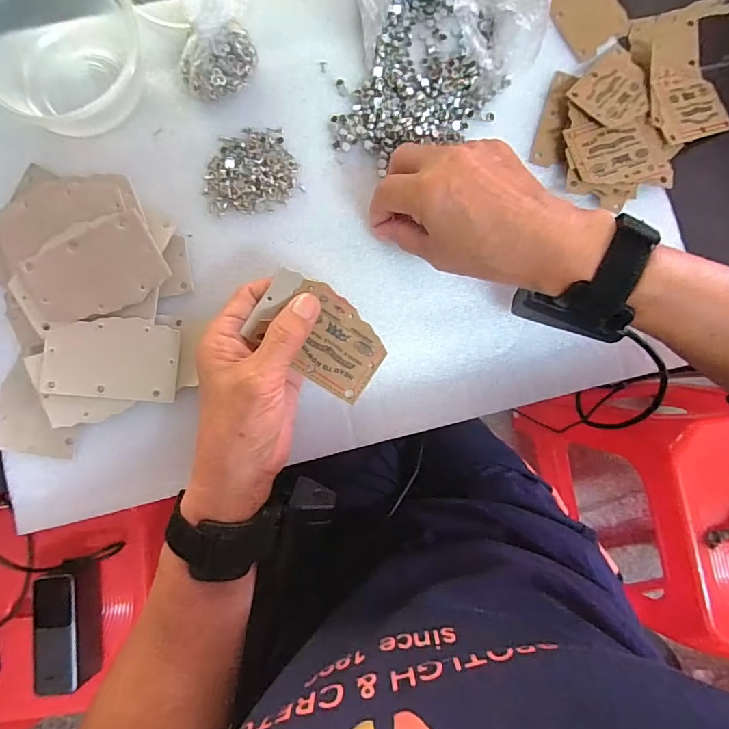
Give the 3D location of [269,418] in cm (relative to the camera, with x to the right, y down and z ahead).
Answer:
(-5.4, 3.0, 26.0)

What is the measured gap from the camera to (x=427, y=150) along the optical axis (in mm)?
268

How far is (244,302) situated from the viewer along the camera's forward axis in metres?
0.281

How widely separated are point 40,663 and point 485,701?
59.1cm

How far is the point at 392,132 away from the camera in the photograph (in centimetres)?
33.3

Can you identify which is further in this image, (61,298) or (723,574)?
(723,574)

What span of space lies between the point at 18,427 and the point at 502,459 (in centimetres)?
42.4

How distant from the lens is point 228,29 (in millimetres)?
316

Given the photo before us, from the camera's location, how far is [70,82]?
0.341 metres

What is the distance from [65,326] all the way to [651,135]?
44.4cm

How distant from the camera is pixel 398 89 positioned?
33.5 centimetres

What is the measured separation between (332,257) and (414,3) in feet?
0.703

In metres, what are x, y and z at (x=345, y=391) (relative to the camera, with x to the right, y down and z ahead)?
(-0.012, 0.017, 0.293)

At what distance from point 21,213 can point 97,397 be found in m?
0.137

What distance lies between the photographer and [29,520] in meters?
0.323

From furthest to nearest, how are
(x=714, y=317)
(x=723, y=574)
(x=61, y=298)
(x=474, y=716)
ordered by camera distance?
(x=723, y=574) > (x=61, y=298) > (x=714, y=317) > (x=474, y=716)

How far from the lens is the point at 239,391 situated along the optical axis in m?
0.253

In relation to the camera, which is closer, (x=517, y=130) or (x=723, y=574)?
(x=517, y=130)

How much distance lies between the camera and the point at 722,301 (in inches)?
8.83

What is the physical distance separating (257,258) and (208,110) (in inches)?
4.89

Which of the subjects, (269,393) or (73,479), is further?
(73,479)

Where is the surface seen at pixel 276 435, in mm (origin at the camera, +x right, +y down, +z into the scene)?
(-53, 42, 273)

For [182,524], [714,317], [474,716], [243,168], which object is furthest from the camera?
[243,168]
